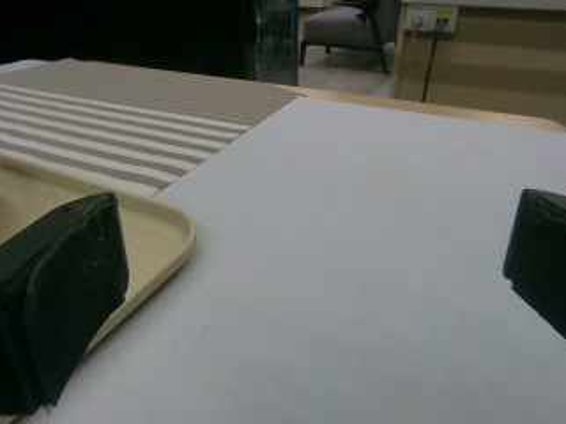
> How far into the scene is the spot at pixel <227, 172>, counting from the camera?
30.7 centimetres
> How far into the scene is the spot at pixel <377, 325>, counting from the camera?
17.7 centimetres
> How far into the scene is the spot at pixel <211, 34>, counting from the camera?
147.0 centimetres
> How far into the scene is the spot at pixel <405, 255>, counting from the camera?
21.8 centimetres
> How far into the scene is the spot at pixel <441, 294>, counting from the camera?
19.2 centimetres
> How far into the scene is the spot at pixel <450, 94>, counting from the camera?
143.3 centimetres
